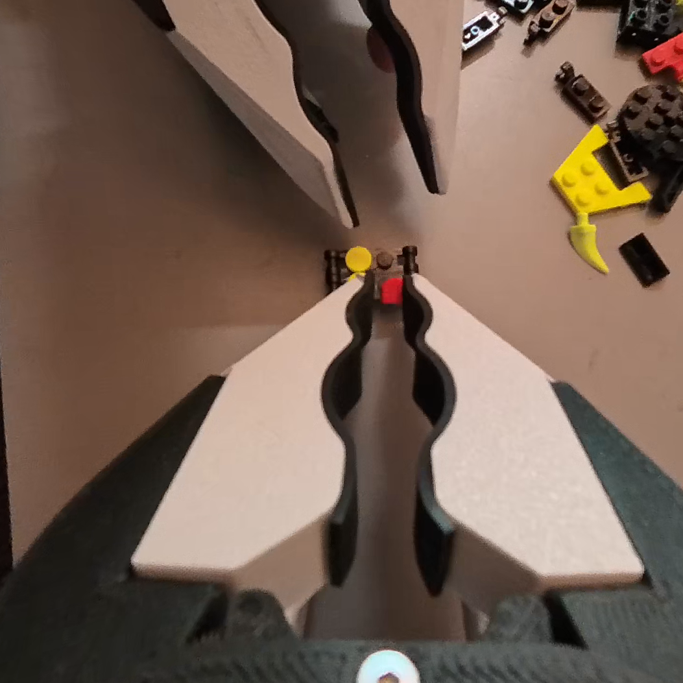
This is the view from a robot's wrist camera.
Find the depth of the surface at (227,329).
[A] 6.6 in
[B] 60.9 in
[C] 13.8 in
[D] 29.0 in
A
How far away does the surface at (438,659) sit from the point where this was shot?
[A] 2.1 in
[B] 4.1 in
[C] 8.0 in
A
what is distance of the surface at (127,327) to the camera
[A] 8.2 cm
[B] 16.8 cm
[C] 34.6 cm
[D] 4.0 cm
B
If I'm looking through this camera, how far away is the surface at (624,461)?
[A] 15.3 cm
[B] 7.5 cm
B
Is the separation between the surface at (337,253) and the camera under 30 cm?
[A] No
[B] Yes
B
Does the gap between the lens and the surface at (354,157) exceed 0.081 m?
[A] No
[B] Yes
B
